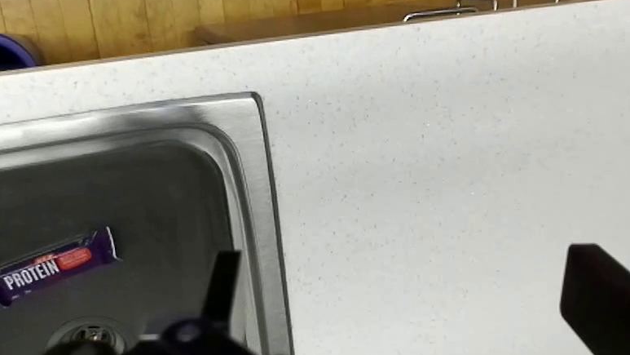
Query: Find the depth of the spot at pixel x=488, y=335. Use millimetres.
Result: 766 millimetres
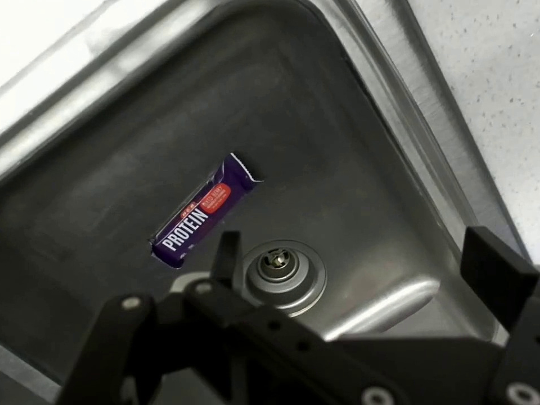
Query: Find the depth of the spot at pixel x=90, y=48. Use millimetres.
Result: 246 millimetres
